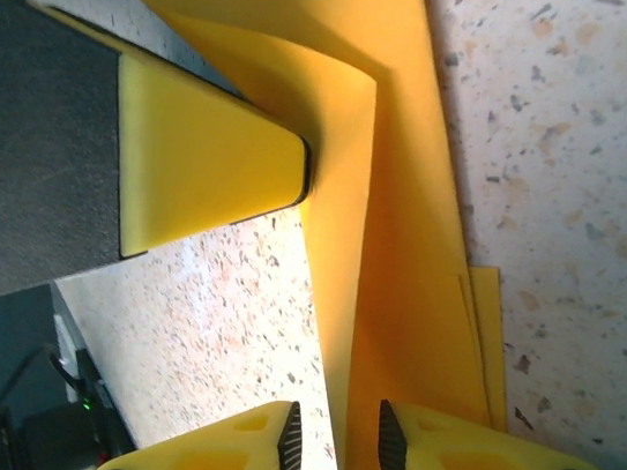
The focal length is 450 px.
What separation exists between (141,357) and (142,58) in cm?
25.3

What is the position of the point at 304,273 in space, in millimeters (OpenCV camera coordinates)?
(-2, 11, 125)

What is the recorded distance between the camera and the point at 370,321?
0.097 meters

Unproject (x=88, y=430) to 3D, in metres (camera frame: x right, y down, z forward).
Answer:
(-0.199, 0.173, 0.398)

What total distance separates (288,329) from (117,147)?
7.8 centimetres

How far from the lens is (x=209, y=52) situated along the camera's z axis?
4.64 inches

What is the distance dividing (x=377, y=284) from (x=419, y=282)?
0.011 metres

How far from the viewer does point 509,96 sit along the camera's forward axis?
7.0cm

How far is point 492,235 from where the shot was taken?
0.076 meters

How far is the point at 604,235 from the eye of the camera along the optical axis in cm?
6.1

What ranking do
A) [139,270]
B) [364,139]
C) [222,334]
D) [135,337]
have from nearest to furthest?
[364,139]
[222,334]
[139,270]
[135,337]

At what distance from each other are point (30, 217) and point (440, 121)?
2.72 inches

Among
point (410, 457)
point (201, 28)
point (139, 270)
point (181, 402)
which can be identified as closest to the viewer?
point (410, 457)

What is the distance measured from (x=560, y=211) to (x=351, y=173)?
4.1 centimetres

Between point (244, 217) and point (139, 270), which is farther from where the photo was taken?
point (139, 270)

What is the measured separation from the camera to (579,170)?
63 mm

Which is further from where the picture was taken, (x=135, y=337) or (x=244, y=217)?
(x=135, y=337)

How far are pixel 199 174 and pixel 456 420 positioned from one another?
0.063 metres

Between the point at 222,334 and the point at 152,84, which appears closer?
the point at 152,84

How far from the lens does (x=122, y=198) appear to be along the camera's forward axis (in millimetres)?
78

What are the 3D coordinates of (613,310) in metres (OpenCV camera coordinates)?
(0.043, 0.011, 0.062)

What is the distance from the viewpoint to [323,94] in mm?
96

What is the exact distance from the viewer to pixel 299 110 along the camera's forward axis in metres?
0.104
